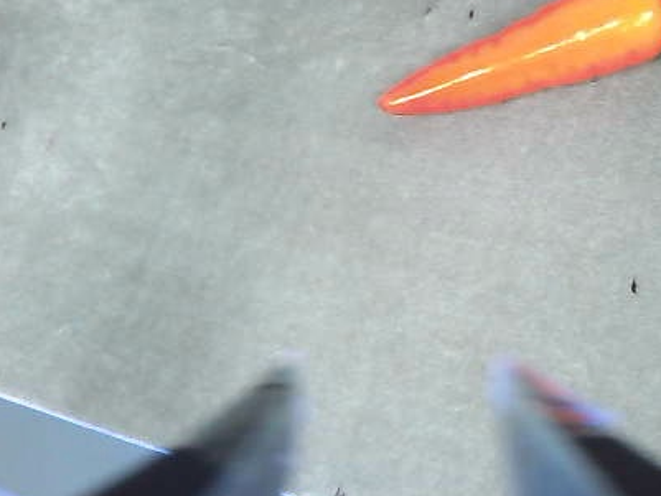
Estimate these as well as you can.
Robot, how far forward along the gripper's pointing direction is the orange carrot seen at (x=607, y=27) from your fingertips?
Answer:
It's 22.2 centimeters.
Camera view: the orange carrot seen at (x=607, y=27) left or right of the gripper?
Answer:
I'd say right.
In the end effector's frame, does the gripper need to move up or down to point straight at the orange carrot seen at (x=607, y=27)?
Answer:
Move up.
